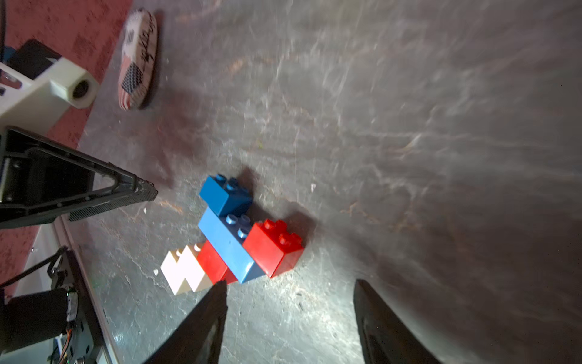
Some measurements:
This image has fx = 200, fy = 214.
Measured against the claw, the blue brick near x=227, y=230 lies left.
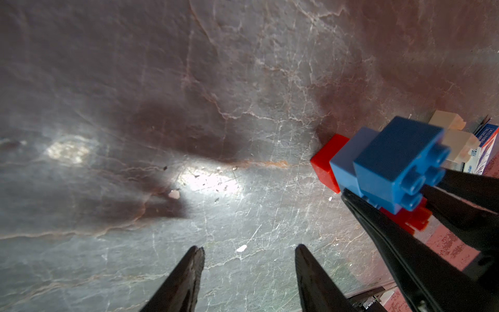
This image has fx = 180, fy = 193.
Measured against the claw, the blue brick near x=397, y=165 lies right.
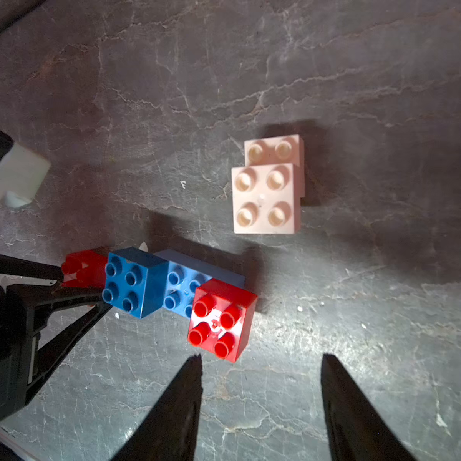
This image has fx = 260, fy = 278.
Measured against the claw, the square blue brick near x=135, y=269 lies left.
